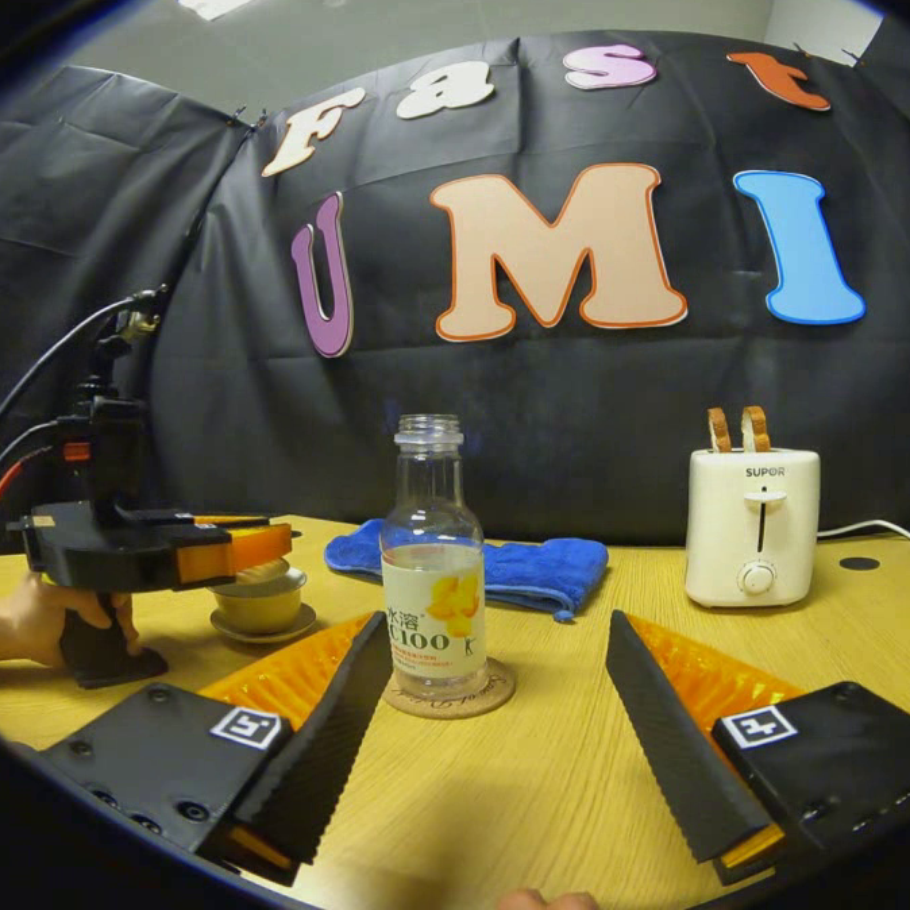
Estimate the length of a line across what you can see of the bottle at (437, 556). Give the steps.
True span ≈ 5.7 cm
Opposite edges: (383, 558), (483, 555)
Apparent span = √((483 - 383)² + (558 - 555)²) = 100 px
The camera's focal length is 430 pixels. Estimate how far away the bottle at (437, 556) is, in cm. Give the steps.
Distance from the camera = focal length × true span / apparent span = 430 × 5.7 / 100 = 24.5 cm
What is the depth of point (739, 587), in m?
0.336
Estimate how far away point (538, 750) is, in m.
0.182
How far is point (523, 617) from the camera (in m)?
0.385
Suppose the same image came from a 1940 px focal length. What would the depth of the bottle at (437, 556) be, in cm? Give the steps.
Distance from the camera = focal length × true span / apparent span = 1940 × 5.7 / 100 = 110.6 cm
